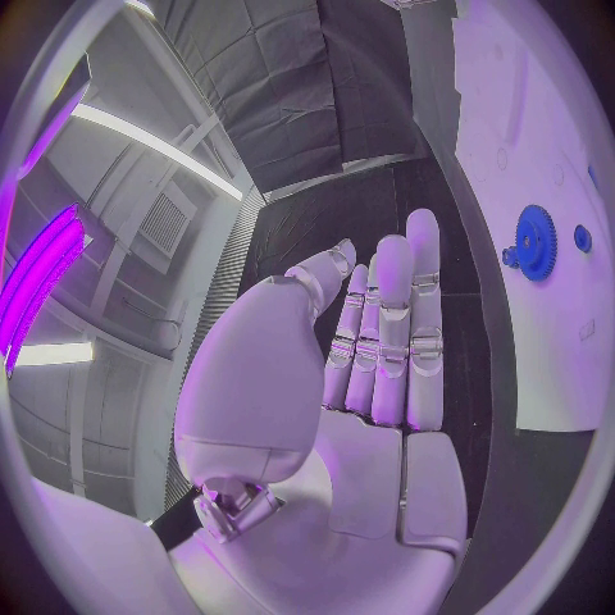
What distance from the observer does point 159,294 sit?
1.400 metres

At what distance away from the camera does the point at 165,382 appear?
52.87 inches

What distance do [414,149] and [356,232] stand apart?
676 mm

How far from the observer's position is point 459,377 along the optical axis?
0.525m

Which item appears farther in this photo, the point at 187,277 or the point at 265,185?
the point at 187,277

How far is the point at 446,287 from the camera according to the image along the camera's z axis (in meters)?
0.628

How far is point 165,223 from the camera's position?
1379mm

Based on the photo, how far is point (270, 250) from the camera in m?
1.130

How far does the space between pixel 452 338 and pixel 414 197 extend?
63.1 cm

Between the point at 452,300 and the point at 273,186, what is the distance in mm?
1338

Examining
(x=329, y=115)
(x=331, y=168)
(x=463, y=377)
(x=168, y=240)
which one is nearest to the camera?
(x=463, y=377)

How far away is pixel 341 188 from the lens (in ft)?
3.376

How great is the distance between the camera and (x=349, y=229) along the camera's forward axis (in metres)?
0.907

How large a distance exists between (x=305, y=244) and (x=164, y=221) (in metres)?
1.606

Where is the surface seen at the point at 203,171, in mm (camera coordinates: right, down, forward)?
(-1068, -1100, 1327)

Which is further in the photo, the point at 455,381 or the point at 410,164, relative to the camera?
the point at 410,164

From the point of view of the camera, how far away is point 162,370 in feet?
4.395

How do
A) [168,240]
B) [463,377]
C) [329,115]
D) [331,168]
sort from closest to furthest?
[463,377] → [329,115] → [331,168] → [168,240]

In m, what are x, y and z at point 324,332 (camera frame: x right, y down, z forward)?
(0.065, 0.085, 0.781)

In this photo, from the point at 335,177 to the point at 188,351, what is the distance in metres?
1.770

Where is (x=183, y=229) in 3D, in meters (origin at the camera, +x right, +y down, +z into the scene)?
(-1.438, -0.720, 1.590)

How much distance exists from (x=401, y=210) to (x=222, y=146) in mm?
2720

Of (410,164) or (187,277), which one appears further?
(187,277)
